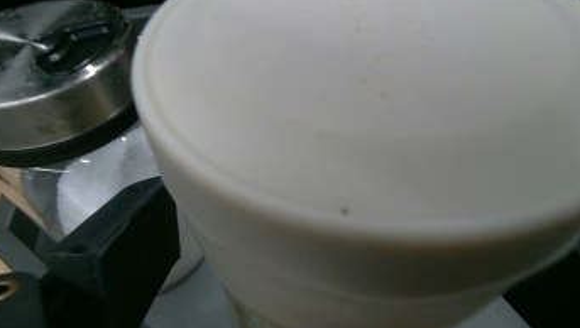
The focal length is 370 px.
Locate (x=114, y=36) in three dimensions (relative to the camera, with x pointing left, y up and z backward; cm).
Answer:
(4.8, 3.5, -10.1)

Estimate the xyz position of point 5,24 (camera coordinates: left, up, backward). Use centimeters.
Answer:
(8.0, 4.0, -10.4)

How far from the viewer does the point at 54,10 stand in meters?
0.108

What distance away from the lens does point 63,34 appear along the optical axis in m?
0.101

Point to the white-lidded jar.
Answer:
(391, 134)

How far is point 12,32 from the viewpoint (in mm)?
101

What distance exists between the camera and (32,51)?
0.096 m

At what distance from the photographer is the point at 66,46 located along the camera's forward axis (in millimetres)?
98

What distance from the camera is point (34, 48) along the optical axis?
0.097m

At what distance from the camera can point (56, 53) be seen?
9.6 centimetres

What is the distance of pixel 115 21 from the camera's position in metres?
0.105
